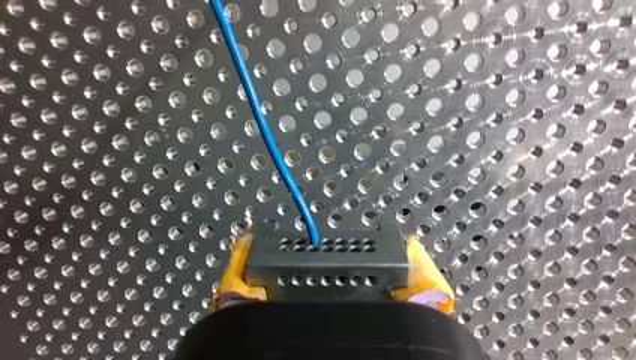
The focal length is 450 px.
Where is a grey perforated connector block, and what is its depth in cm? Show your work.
Location: (350, 269)
Edge pixels: (248, 262), (407, 263)
Size in pixels = √((407 − 248)² + (263 − 262)²) = 159 px
Real size ≈ 4.0 cm
Depth = focal length × real size ÷ size in pixels = 450 × 4.0 ÷ 159 = 11.3 cm
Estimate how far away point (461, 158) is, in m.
0.249
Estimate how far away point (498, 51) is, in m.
0.227
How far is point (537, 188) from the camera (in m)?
0.248
